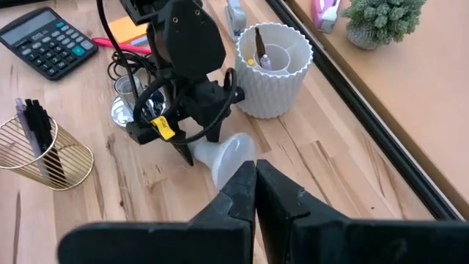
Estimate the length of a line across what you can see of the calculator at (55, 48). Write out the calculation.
Actual size ≈ 15.4 cm
Endpoints: (17, 18), (77, 66)
Apparent size = sqrt((77 - 17)^2 + (66 - 18)^2) = 77 px
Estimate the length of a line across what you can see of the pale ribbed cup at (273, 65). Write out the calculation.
Actual size ≈ 15.4 cm
Endpoints: (270, 117), (276, 23)
Apparent size = sqrt((276 - 270)^2 + (117 - 23)^2) = 94 px
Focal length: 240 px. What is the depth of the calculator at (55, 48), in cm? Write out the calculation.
Distance = focal length * actual size / apparent size = 240 * 15.4 / 77 = 48.0 cm
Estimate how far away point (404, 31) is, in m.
0.465
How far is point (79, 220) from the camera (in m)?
0.344
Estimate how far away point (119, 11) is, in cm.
56.6
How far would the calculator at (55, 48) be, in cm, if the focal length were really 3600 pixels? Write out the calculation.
Distance = focal length * actual size / apparent size = 3600 * 15.4 / 77 = 720.0 cm
